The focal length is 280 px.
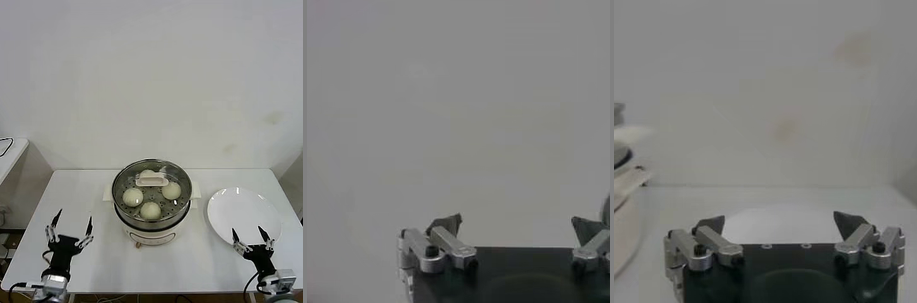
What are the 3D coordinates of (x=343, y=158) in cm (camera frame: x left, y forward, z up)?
(26.3, 71.0, -1.6)

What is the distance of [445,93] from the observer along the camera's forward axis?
0.66 meters

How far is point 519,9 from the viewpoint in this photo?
62.2 cm

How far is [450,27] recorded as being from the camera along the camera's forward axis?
25.88 inches

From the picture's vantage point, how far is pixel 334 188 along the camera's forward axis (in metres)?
0.71

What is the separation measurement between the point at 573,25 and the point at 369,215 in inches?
25.10

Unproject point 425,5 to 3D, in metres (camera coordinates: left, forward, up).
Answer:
(0.075, 0.671, 0.336)

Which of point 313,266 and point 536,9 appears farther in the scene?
point 313,266

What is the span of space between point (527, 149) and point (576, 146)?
111 millimetres

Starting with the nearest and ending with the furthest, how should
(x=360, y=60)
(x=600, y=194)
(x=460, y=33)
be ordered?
1. (x=600, y=194)
2. (x=460, y=33)
3. (x=360, y=60)

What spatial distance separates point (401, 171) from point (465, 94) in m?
0.23

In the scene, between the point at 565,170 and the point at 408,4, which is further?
the point at 408,4

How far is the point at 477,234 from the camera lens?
0.65 meters

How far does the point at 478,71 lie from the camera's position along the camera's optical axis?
0.64 meters

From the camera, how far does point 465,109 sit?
648 mm

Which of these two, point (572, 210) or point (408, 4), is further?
point (408, 4)

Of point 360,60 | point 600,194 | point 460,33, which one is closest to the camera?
point 600,194

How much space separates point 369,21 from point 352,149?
0.30m

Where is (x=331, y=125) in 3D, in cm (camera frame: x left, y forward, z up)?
(29.1, 71.6, 6.2)

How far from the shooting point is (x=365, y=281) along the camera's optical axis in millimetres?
702

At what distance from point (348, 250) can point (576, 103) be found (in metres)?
0.63

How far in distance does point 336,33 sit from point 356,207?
410 mm

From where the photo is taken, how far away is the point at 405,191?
2.228 feet
